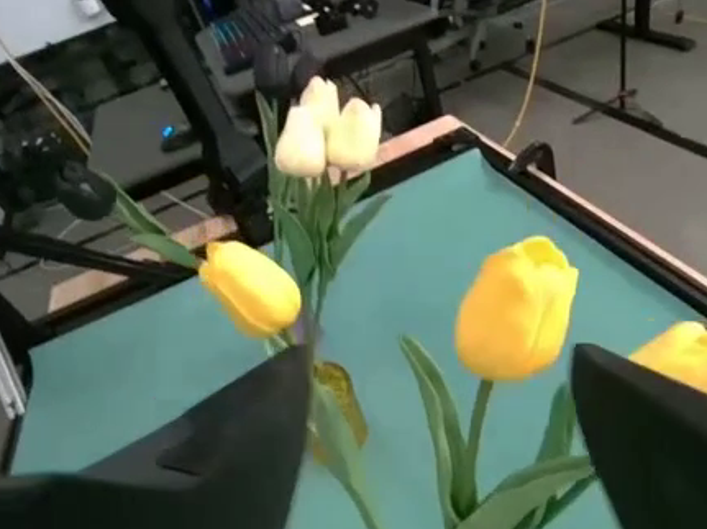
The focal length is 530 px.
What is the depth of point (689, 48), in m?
2.922
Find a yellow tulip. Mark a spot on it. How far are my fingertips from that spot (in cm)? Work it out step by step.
Where the fingertips would meet: at (453, 365), depth: about 10.9 cm
Yellow tulip: at (245, 277), depth: about 21.7 cm
Forward = object depth - fingertip depth = 21.7 - 10.9 = 10.8 cm
Right of the fingertips: about -7.4 cm
Down from the fingertips: about -1.7 cm
Straight-line distance = sqrt(forward^2 + right^2 + down^2) = sqrt(10.8^2 + (-7.4)^2 + (-1.7)^2) = 13.2 cm
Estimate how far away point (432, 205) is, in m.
0.800
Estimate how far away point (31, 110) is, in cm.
339.1
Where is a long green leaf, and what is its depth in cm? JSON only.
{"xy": [159, 243], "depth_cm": 45.5}
